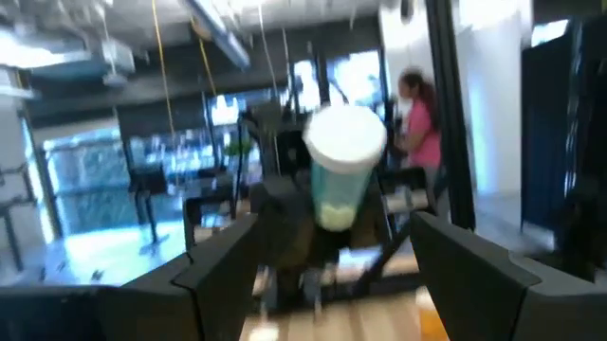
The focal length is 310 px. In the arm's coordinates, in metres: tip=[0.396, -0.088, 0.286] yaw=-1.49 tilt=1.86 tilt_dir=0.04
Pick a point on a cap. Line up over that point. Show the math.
Cap: at (346, 138)
Spot straight below the gripper: (334, 226)
Gap right in the picture ≈ 0.006 m
Gap up in the picture ≈ -0.012 m (measured parallel to the ground, though from here the point appears above the landing spot)
Picture right, in the arm's axes = (cos(yaw), sin(yaw)) = (cos(-1.49), sin(-1.49)) = (0.081, -0.997)
Picture up, in the arm's axes = (-sin(yaw), cos(yaw)) = (0.997, 0.081)
Move = gap right × picture right + gap up × picture up = 0.006 × (0.081, -0.997) + (-0.012) × (0.997, 0.081) = (-0.011, -0.007) m
Target = tip + move = (0.396, -0.088) + (-0.011, -0.007) = (0.385, -0.095) m
Distance to move = √((-0.011)² + (-0.007)²) = 0.013 m
Lined up to begin with (within 0.02 m)? 0.013 < 0.02, so yes
